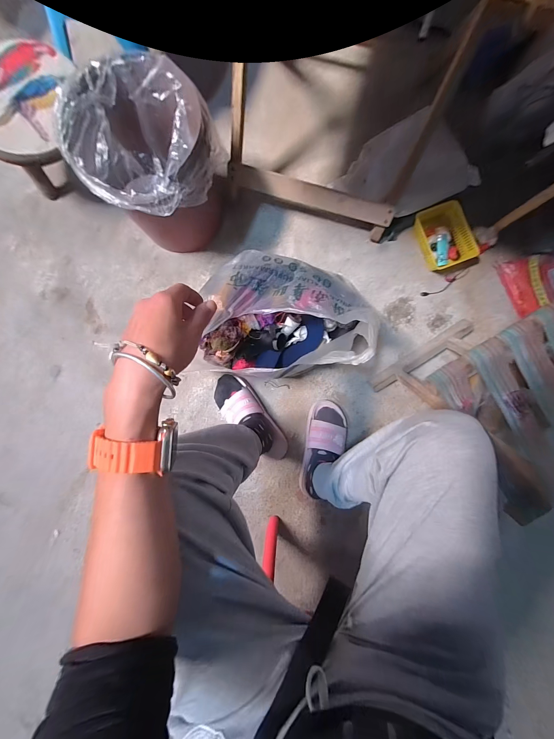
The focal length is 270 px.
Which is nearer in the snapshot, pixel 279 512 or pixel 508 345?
pixel 508 345

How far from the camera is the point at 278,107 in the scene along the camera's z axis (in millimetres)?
743

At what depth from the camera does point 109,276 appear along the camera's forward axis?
0.730 meters

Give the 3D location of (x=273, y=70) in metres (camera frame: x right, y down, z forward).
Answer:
(-0.010, -0.810, 0.738)

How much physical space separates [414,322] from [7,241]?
1107 mm

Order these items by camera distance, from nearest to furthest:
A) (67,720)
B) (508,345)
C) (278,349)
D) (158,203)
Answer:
(67,720)
(508,345)
(158,203)
(278,349)

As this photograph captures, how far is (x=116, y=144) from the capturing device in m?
0.555

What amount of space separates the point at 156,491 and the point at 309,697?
0.274 metres

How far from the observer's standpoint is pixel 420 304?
732mm

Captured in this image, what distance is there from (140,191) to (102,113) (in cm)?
18.5

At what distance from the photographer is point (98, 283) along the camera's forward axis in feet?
2.395

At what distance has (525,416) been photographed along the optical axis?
43.2 cm

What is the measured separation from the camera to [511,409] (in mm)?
433

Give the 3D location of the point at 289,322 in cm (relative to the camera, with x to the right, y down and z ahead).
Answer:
(3.1, -11.3, 65.7)

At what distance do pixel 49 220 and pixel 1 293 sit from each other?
23.2 centimetres

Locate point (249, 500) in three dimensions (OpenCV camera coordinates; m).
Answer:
(-0.071, 0.341, 0.707)

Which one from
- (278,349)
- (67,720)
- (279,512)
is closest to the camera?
(67,720)

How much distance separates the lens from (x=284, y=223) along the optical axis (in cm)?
74.2

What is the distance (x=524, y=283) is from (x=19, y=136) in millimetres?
1217

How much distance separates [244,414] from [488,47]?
110.1cm

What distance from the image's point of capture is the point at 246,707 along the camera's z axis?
0.953ft

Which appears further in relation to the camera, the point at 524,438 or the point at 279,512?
the point at 279,512
